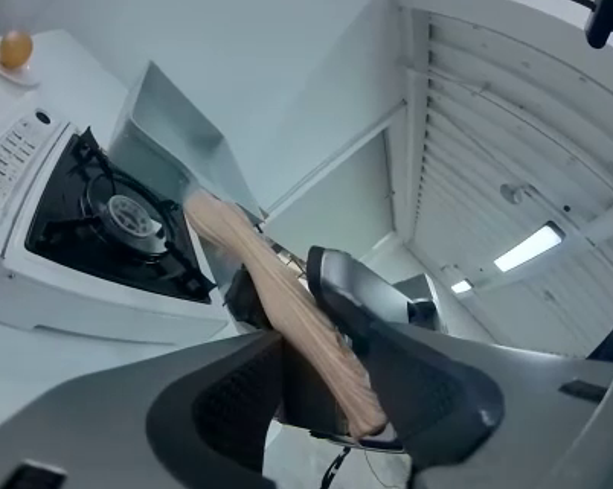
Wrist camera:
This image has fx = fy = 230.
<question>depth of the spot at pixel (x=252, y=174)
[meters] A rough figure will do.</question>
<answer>Roughly 1.60 meters from the viewpoint.</answer>
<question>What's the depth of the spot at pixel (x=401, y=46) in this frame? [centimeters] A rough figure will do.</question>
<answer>Approximately 131 centimeters.</answer>
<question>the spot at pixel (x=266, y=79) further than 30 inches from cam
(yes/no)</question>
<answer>Yes.</answer>
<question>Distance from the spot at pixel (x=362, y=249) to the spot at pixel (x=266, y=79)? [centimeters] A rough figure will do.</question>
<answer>Around 412 centimeters.</answer>
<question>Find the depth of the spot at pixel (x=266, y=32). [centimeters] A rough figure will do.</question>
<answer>Looks like 90 centimeters.</answer>
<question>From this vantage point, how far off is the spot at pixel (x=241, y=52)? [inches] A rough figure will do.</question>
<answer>Close to 37 inches.</answer>
